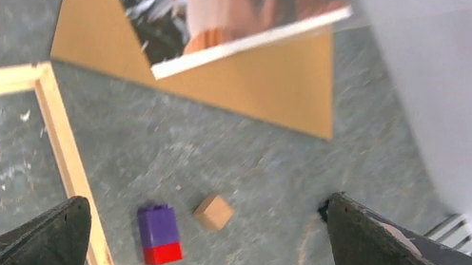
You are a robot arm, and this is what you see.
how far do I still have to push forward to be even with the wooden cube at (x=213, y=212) 168mm more.
